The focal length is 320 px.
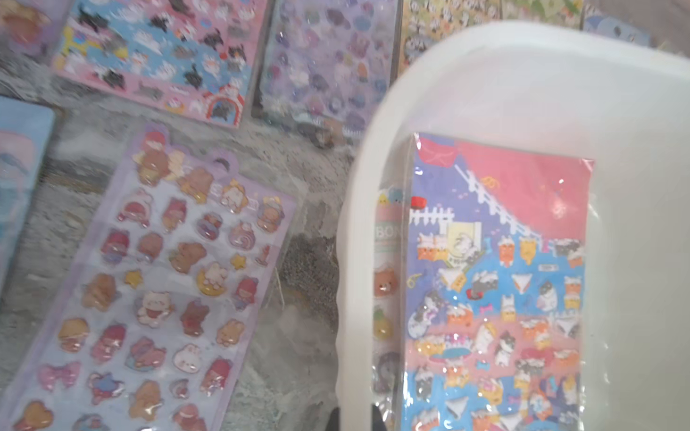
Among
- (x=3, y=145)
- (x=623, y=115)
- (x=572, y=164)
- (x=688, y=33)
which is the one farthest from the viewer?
(x=688, y=33)

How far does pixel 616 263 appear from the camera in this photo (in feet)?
0.458

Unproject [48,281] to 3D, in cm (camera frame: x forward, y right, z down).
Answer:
(15.8, -14.4, 3.0)

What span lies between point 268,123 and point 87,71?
0.314ft

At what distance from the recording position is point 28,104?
172mm

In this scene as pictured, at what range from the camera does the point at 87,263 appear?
16.4 cm

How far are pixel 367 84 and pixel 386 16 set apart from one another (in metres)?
0.058

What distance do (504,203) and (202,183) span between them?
0.160m

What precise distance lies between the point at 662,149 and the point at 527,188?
0.155ft

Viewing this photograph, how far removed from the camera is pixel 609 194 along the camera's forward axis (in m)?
0.140

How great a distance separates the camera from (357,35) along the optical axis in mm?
238

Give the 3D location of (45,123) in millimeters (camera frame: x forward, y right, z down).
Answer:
(172, -153, -43)

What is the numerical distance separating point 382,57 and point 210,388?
0.758 feet

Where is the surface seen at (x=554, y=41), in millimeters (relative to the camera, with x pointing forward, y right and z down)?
(86, 56, -43)

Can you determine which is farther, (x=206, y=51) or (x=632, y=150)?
(x=206, y=51)

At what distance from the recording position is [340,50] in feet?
0.761

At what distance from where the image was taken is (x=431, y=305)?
0.125 metres

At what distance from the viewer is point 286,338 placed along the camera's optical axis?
0.597ft

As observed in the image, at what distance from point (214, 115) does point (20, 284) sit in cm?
12.3

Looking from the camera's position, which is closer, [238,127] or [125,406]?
[125,406]

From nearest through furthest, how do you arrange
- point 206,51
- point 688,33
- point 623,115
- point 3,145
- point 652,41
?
point 623,115
point 3,145
point 206,51
point 652,41
point 688,33

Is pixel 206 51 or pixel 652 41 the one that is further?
pixel 652 41

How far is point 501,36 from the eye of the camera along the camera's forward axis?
0.083m
